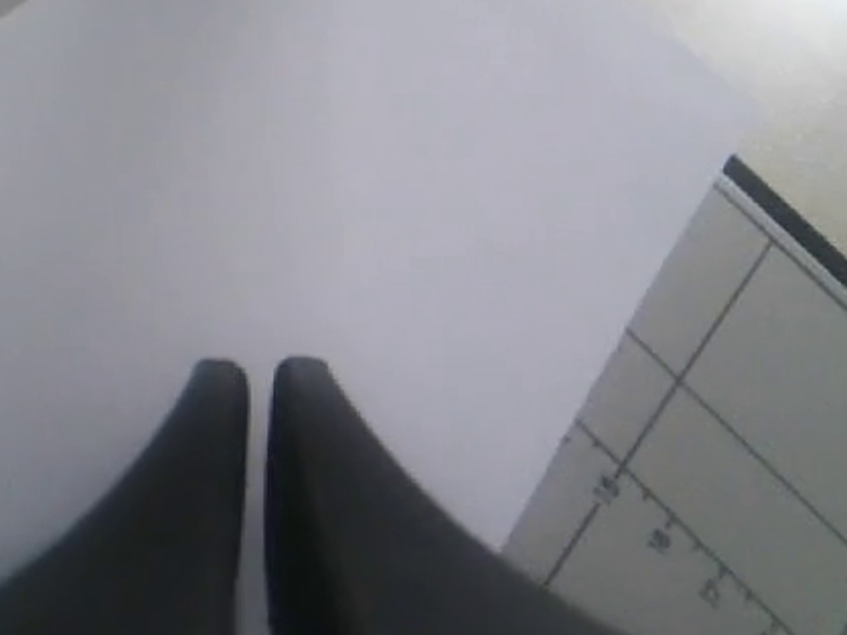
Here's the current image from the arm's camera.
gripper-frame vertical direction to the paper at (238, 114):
Up.
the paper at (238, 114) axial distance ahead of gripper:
5.8 cm.
